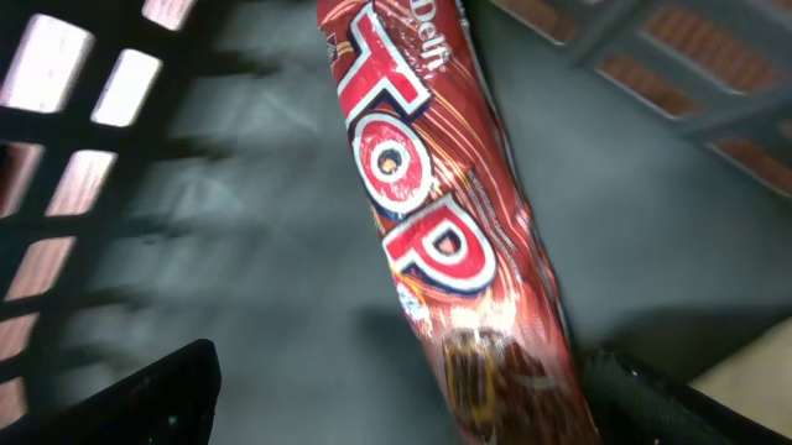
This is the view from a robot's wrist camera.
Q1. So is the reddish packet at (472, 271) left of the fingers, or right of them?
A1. Compared with the jaws, the reddish packet is off to the right.

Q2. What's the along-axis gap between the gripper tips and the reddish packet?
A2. Ignoring sideways offset, the reddish packet is ahead of the fingertips along the approach axis by 1.3 inches.

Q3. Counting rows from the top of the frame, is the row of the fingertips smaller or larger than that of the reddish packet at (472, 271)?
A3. The row number is larger for the fingertips.

